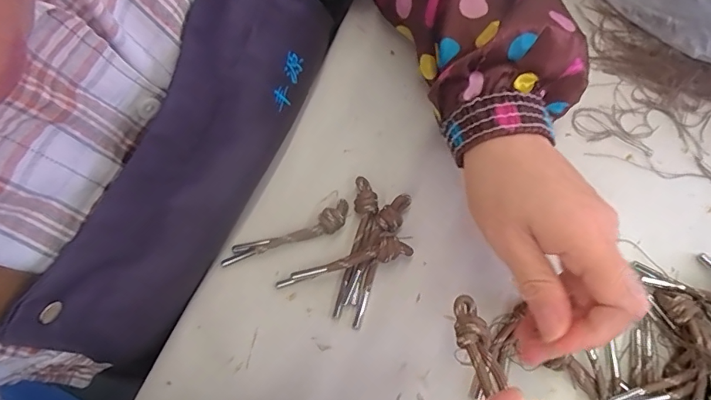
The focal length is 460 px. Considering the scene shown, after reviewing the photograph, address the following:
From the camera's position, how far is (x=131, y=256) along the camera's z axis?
0.252 metres

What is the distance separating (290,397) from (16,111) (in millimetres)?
210

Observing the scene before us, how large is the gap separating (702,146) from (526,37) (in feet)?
0.620

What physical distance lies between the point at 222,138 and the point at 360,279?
0.124 m

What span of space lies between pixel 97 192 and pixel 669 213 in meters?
0.357

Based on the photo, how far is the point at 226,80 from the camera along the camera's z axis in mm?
267

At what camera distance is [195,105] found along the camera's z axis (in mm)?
247

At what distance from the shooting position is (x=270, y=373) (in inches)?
11.28

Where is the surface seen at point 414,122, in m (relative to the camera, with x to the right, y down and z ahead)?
(0.043, -0.056, 0.332)

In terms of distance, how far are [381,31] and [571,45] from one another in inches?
5.96

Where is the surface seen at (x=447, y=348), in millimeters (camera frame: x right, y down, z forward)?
(59, 95, 292)

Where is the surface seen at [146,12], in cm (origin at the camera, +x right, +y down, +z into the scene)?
(-10.1, -9.1, 22.2)

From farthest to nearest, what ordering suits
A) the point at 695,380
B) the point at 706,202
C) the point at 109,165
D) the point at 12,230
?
1. the point at 706,202
2. the point at 695,380
3. the point at 109,165
4. the point at 12,230

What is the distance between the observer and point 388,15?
0.336 meters

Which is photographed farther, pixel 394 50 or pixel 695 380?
pixel 394 50

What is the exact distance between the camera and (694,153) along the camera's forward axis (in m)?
0.324

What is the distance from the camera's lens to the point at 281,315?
0.970 feet

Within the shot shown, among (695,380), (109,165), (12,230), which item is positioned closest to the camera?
(12,230)

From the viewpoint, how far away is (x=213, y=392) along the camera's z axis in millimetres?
281

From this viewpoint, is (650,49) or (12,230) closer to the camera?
(12,230)

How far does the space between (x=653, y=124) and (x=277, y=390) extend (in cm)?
31.9

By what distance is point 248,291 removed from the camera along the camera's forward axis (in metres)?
0.298

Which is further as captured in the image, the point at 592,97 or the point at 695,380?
the point at 592,97
